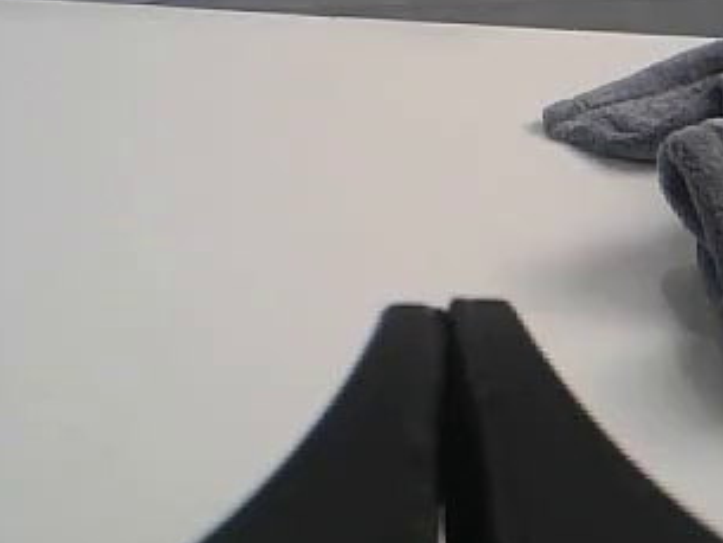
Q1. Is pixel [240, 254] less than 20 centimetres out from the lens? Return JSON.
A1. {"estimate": false}

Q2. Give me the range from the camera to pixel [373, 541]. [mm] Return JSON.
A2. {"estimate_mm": 75}

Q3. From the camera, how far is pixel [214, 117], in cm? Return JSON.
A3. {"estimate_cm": 54.0}

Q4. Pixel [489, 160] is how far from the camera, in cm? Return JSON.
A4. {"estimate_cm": 50.3}

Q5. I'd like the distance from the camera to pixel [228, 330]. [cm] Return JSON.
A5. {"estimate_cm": 41.8}

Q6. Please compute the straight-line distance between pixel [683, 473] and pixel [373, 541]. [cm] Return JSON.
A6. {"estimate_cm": 30.4}

